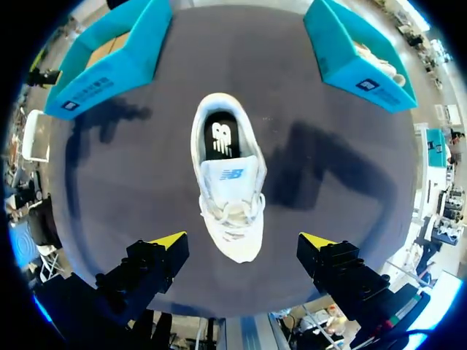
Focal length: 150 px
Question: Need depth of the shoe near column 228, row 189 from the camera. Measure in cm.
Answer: 18.5 centimetres.

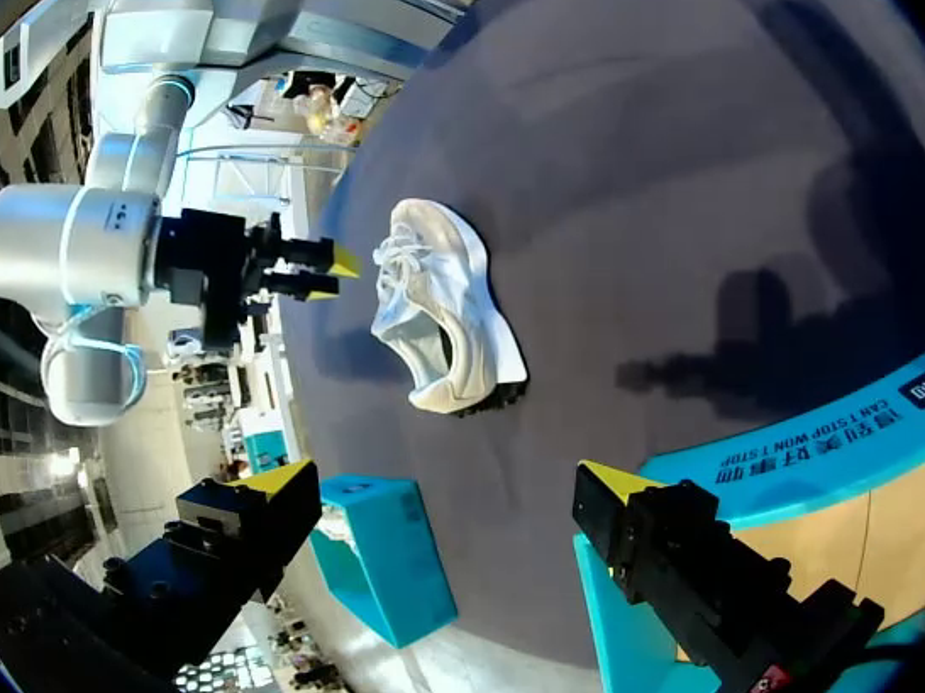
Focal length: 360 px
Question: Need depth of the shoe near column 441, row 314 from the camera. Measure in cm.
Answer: 35.6 centimetres.

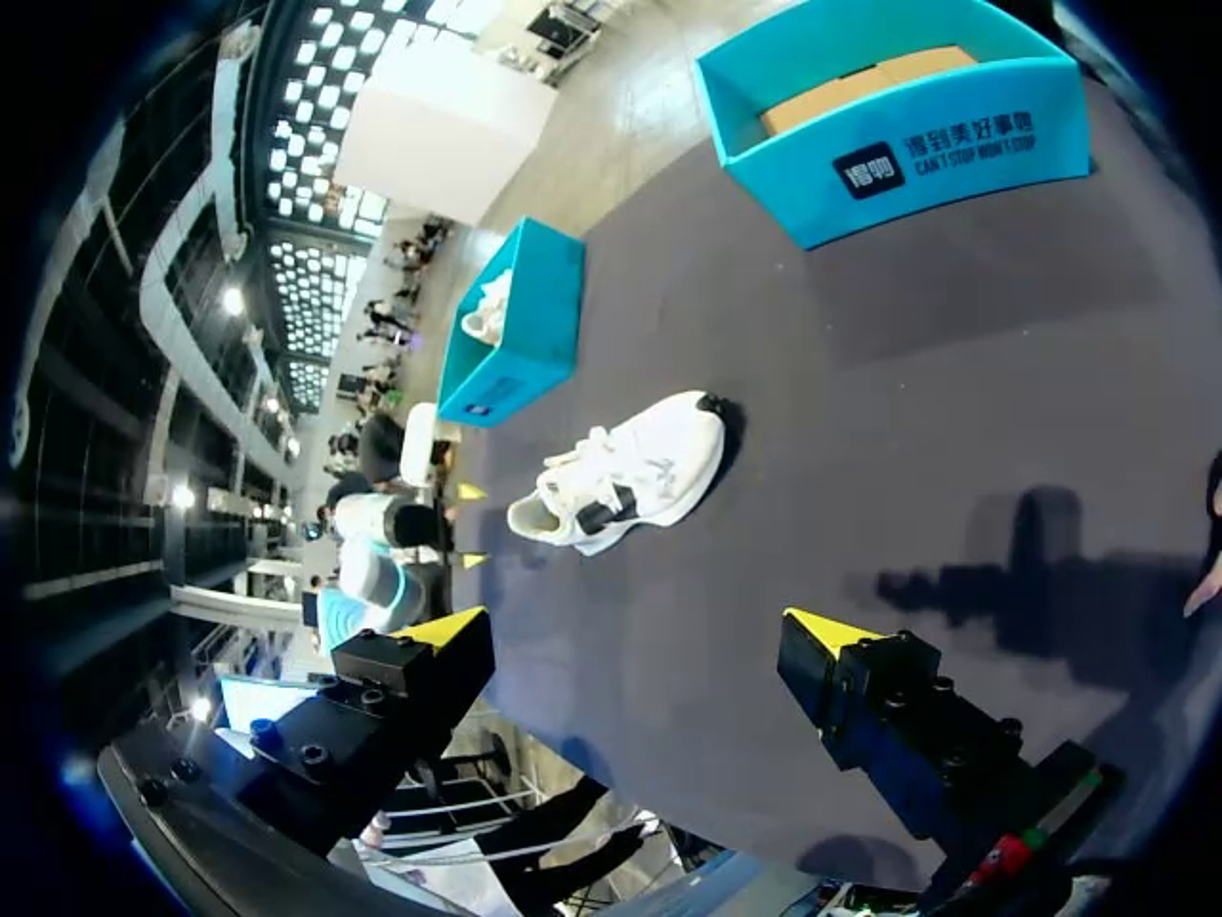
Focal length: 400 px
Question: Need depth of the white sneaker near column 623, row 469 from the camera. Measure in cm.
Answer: 38.6 centimetres.

